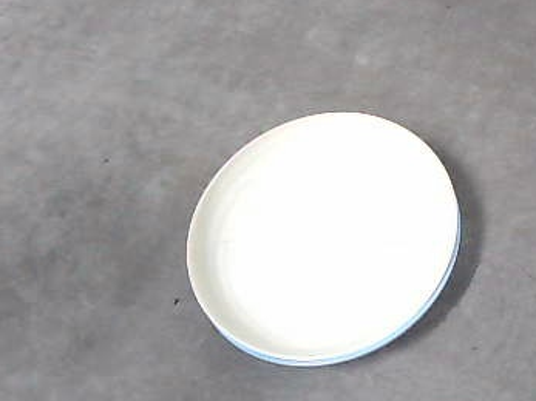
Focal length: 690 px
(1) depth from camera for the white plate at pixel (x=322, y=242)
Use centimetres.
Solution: 52.0 cm
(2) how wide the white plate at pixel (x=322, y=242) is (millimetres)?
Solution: 201 mm
